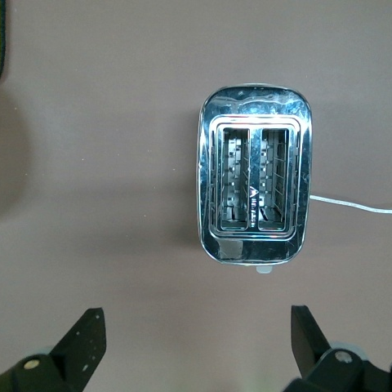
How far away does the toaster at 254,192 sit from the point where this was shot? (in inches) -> 16.8 in
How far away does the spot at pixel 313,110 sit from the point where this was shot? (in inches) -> 22.6 in
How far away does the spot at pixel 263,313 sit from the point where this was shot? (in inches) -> 25.6 in
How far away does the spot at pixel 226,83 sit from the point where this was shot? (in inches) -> 22.9 in
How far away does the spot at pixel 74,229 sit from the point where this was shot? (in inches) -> 25.9 in
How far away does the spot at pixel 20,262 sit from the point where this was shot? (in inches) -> 26.9 in
